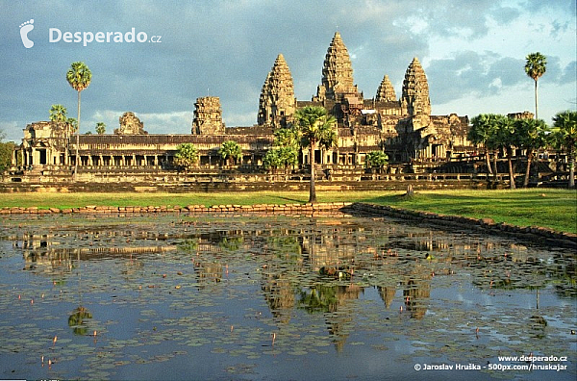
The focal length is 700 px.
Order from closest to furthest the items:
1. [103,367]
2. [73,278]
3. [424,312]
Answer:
[103,367] → [424,312] → [73,278]

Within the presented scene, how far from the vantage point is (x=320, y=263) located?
19.3m

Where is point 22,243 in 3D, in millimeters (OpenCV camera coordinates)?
(-9291, 1865, 24609)

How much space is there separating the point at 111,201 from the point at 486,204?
28.8 m

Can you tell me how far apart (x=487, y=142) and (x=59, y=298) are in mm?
70826

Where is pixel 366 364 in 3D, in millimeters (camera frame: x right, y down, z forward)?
(1071, 2372, 9625)

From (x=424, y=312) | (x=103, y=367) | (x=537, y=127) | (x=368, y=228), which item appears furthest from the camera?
(x=537, y=127)

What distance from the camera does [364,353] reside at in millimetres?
10117

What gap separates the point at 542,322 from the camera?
11.7m

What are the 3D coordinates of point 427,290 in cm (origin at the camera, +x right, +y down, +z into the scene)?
(294, 210, 1489)

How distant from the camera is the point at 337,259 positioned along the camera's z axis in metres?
20.1

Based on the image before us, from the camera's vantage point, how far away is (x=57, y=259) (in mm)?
20078

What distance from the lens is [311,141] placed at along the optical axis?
5900 centimetres

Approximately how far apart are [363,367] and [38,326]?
5529 millimetres

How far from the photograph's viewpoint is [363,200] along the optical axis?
56.6 metres

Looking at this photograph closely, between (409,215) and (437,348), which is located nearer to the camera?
(437,348)

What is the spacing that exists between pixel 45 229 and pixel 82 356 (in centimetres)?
2244

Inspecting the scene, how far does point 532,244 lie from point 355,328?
13372mm

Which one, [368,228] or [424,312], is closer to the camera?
[424,312]

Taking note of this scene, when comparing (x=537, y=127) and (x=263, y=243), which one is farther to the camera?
(x=537, y=127)

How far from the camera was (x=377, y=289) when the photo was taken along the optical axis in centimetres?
1499

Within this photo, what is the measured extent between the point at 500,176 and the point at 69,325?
72.6 m

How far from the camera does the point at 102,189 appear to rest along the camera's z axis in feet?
227
